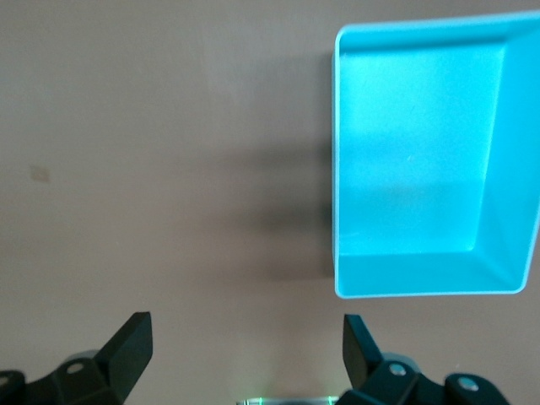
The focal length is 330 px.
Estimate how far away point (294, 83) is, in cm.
44.0
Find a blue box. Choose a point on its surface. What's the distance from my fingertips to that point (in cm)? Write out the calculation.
Where the fingertips would meet: pixel (250, 322), depth ≈ 16.4 cm
Blue box: pixel (435, 138), depth ≈ 45.4 cm
Ahead = object depth - fingertip depth = 45.4 - 16.4 = 29.0 cm
Right of the fingertips ≈ 24.0 cm
Down from the fingertips ≈ -15.1 cm
Straight-line distance = √(ahead² + right² + down²) = √(29.0² + 24.0² + (-15.1)²) = 40.6 cm
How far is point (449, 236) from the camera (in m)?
0.497
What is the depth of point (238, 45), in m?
0.428
